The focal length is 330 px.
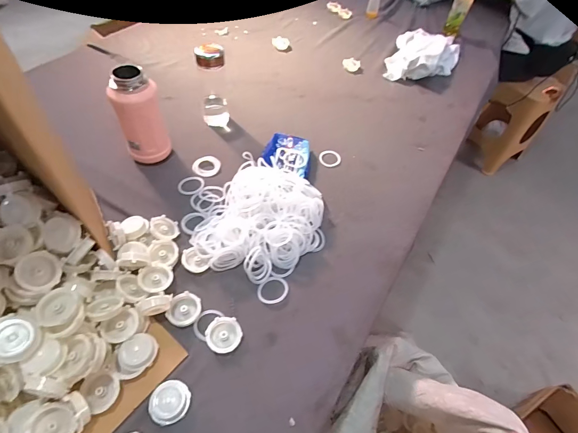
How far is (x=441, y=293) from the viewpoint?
1611 millimetres

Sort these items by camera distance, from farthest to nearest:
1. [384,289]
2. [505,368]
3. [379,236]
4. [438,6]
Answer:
[438,6]
[505,368]
[379,236]
[384,289]

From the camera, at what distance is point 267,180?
0.730 metres

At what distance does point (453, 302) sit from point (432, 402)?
1.093m

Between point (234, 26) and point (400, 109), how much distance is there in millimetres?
736

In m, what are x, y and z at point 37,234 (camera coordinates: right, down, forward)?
(-0.393, 0.029, 0.523)

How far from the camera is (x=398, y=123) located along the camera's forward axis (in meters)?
1.043

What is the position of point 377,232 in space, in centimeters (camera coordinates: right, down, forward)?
(20.0, 3.5, 75.0)

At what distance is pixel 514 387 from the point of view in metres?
1.359

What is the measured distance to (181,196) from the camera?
2.526 feet

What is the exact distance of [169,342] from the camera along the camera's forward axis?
56.7 cm

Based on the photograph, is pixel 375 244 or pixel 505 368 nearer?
pixel 375 244

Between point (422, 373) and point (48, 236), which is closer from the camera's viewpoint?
point (48, 236)

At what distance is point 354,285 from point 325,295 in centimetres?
6.5

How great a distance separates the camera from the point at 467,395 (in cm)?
57.5

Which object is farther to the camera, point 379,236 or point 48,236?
point 379,236

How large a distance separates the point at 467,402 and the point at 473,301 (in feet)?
3.448

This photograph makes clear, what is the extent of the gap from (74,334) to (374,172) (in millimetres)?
719

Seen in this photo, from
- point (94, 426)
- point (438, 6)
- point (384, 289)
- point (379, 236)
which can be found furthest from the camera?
point (438, 6)

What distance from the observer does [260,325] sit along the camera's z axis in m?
0.599

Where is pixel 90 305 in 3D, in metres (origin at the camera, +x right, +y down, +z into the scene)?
(-0.319, 0.142, 0.536)

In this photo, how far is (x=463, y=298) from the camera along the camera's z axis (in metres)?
1.525

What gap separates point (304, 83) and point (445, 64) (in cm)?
53.9
